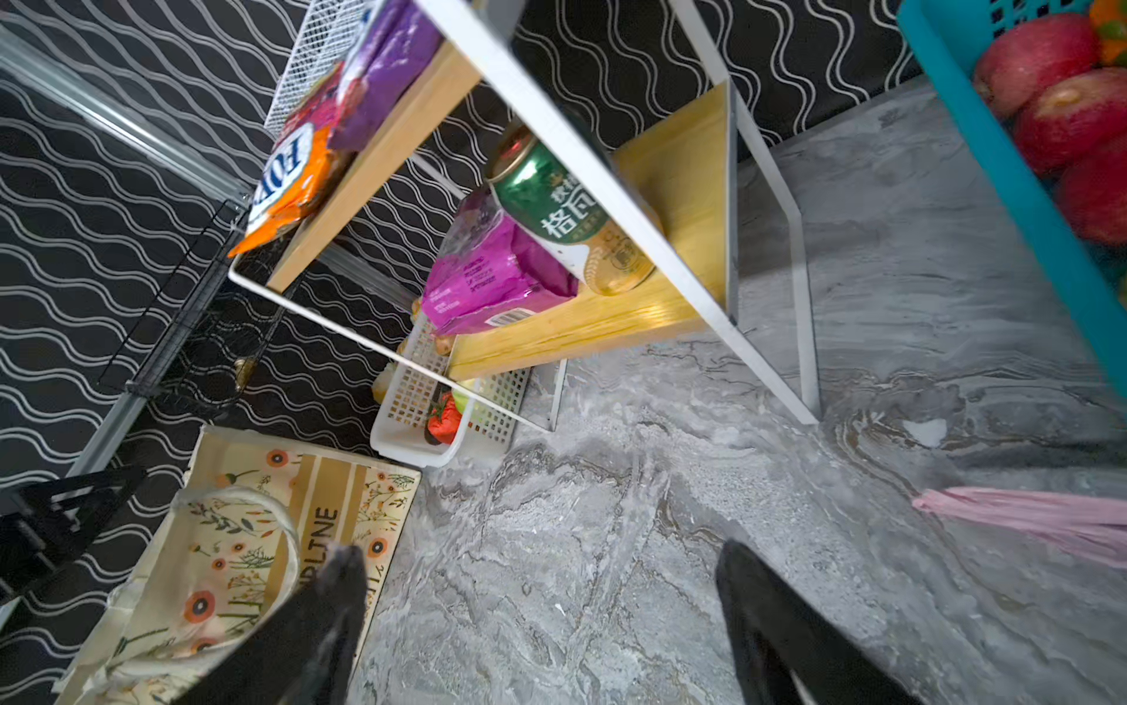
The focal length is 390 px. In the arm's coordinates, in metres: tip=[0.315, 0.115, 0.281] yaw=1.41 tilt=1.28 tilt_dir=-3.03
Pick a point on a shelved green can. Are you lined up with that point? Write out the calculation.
Shelved green can: at (549, 201)
Where the gripper would land, going straight down: (826, 647)
Offset right in the image: about -0.003 m
Offset up in the image: about 0.171 m
Image right, in the arm's axes = (cos(yaw), sin(yaw)) = (cos(1.41), sin(1.41)) = (0.160, 0.987)
Image up, in the arm's axes = (-sin(yaw), cos(yaw)) = (-0.987, 0.160)
Move = offset right * image right + offset up * image up = -0.003 * (0.160, 0.987) + 0.171 * (-0.987, 0.160) = (-0.169, 0.024) m
Goal = tip + move = (0.315, 0.115) + (-0.169, 0.024) = (0.146, 0.139) m
Length of the move = sqrt((-0.169)^2 + 0.024^2) = 0.171 m
Lined up (within 0.02 m)? 0.171 >= 0.02, so no
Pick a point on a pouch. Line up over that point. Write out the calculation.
Pouch: at (493, 275)
Where the gripper would land, going straight down: (826, 647)
Offset right in the image: about -0.082 m
Offset up in the image: about 0.201 m
Image right, in the arm's axes = (cos(yaw), sin(yaw)) = (cos(1.41), sin(1.41)) = (0.160, 0.987)
Image up, in the arm's axes = (-sin(yaw), cos(yaw)) = (-0.987, 0.160)
Move = offset right * image right + offset up * image up = -0.082 * (0.160, 0.987) + 0.201 * (-0.987, 0.160) = (-0.212, -0.049) m
Goal = tip + move = (0.315, 0.115) + (-0.212, -0.049) = (0.103, 0.066) m
Length of the move = sqrt((-0.212)^2 + (-0.049)^2) = 0.218 m
Lined up before moving (within 0.02 m)? 0.218 >= 0.02, so no
